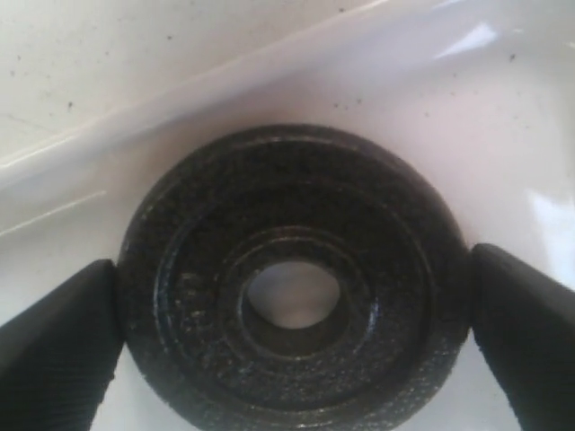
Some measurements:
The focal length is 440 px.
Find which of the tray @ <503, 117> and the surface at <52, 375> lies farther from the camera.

The tray @ <503, 117> is more distant.

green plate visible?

No.

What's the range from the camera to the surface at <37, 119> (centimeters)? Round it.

The camera is 12 centimeters from the surface at <37, 119>.

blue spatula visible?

No.

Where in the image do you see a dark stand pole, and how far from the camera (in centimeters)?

This image doesn't seem to have a dark stand pole in it.

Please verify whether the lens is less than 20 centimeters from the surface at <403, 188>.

Yes.

